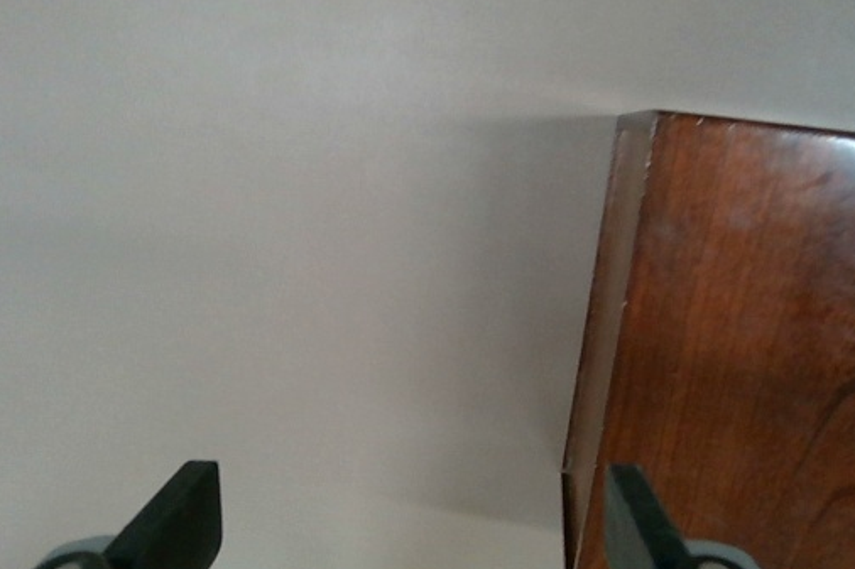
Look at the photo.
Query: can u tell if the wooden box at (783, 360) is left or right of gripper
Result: right
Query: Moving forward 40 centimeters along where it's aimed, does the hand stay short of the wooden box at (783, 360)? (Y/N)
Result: N
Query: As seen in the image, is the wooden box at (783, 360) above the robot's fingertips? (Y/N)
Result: Y
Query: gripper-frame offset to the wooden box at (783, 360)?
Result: 20.1 centimeters right, 2.0 centimeters down, 21.2 centimeters forward
